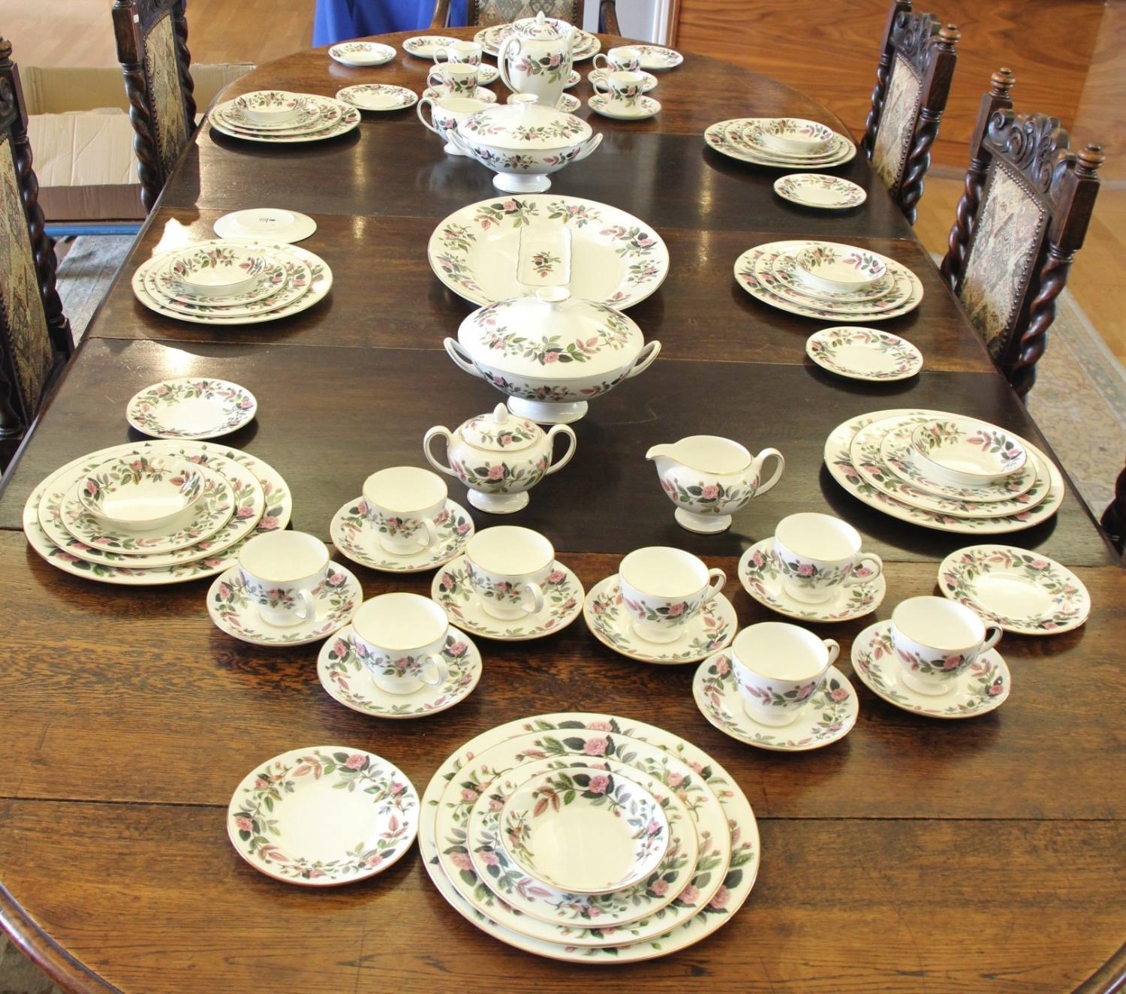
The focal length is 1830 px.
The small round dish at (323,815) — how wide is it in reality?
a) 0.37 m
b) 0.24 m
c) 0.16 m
c)
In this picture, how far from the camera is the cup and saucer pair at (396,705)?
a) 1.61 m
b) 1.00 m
a)
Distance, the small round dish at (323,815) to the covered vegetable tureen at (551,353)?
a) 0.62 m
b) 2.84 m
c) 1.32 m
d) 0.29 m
a)
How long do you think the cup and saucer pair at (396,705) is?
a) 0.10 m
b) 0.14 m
b)
